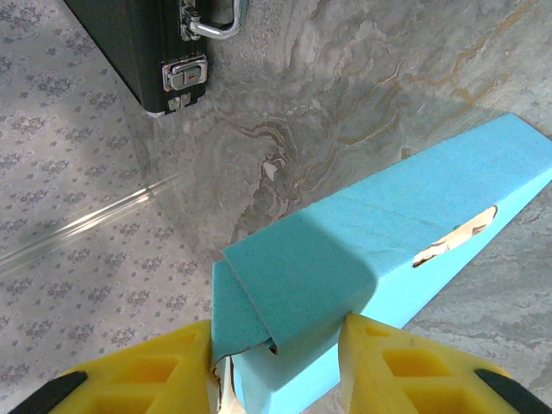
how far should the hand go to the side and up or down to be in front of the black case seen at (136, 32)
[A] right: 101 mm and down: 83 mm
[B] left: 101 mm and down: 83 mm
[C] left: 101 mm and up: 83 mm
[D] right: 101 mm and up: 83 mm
C
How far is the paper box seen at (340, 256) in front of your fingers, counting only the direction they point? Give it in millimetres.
10 mm.
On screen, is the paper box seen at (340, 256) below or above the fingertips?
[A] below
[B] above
B
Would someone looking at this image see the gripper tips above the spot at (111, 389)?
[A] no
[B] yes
B
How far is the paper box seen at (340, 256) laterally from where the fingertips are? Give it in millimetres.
Right: 17 mm.
